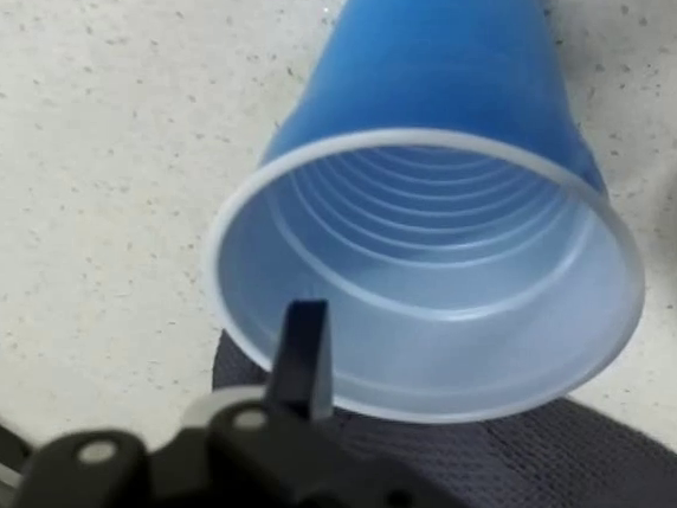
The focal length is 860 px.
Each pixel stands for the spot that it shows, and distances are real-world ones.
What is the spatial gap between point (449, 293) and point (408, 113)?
0.087 m

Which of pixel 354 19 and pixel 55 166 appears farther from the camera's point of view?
pixel 55 166

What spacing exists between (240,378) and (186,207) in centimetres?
7.3

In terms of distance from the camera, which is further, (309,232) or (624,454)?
(624,454)

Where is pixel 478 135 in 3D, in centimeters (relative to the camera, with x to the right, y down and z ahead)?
(2.5, -2.1, 15.1)

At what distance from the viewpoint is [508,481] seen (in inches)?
14.70

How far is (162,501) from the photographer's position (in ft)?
0.363

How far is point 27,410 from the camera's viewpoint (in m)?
0.461

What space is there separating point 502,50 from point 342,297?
79 mm

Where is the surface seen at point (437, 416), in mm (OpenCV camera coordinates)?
(25, 40, 214)

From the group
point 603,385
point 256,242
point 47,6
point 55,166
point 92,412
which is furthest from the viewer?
point 92,412

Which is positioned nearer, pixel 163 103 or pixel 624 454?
pixel 163 103

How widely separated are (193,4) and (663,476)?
30.5 cm

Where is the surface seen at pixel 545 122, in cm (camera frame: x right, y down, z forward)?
(4.1, -2.6, 16.6)

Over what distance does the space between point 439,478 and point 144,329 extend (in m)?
0.149

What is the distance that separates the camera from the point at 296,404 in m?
0.122

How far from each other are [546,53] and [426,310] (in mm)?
74

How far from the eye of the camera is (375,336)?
0.228m

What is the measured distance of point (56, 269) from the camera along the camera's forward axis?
378 mm

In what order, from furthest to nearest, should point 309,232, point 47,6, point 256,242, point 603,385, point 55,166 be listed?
point 603,385, point 55,166, point 47,6, point 309,232, point 256,242

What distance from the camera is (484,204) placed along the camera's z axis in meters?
0.241

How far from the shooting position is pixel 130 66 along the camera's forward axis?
0.973ft

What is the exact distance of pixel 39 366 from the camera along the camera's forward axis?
43.1 centimetres
